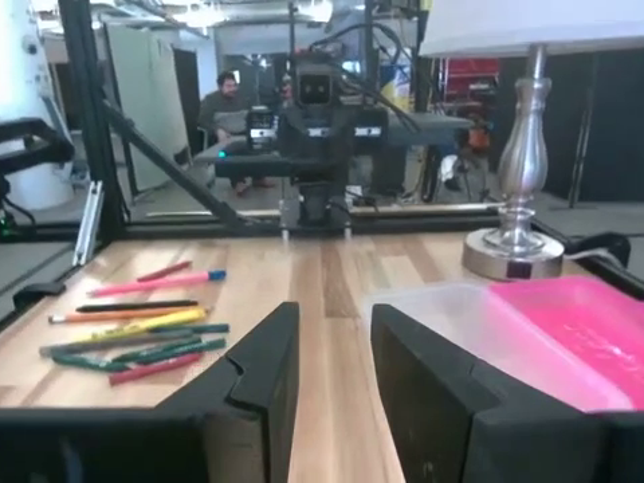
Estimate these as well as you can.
1. which is deeper the spot at pixel (459, 388) or the spot at pixel (549, 374)
the spot at pixel (549, 374)
2. which is deeper the spot at pixel (290, 133) or the spot at pixel (423, 219)
the spot at pixel (423, 219)
3. which is deeper the spot at pixel (192, 293) or the spot at pixel (482, 47)
the spot at pixel (192, 293)
